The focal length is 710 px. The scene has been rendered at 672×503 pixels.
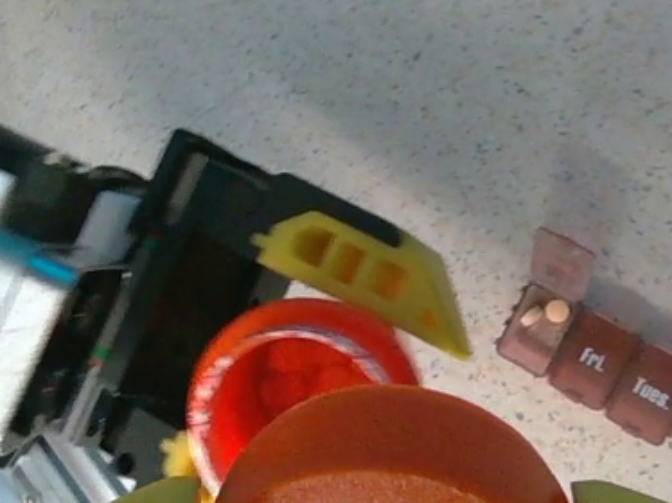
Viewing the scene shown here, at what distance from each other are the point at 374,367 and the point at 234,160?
9.9 centimetres

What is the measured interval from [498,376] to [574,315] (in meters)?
0.056

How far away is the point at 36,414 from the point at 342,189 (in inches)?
10.29

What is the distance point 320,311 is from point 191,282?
7.6cm

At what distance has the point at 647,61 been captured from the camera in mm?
323

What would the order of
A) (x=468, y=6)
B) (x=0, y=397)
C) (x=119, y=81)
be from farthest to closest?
1. (x=119, y=81)
2. (x=468, y=6)
3. (x=0, y=397)

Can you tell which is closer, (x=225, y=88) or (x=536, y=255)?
(x=536, y=255)

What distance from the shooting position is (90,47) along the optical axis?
0.498m

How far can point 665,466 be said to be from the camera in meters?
0.309

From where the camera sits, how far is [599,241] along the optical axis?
0.329 m

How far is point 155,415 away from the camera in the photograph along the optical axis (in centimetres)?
19.6

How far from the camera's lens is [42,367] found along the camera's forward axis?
14.5 cm

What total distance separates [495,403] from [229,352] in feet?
0.797

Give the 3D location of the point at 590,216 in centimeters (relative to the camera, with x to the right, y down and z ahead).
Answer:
(12.3, -1.7, 33.2)

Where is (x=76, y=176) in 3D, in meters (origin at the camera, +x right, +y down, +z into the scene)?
(-0.055, -0.016, 0.152)

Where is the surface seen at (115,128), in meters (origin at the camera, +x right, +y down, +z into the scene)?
(-0.147, -0.082, 0.482)

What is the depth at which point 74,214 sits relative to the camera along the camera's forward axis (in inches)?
6.29

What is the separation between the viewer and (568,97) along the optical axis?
34.0 centimetres

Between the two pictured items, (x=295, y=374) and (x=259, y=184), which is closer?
(x=295, y=374)

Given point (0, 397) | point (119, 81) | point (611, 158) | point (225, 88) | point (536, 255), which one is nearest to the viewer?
point (0, 397)

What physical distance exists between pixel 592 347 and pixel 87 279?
23.0 centimetres

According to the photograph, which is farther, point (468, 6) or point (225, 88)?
point (225, 88)

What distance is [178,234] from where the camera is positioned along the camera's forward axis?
7.86 inches
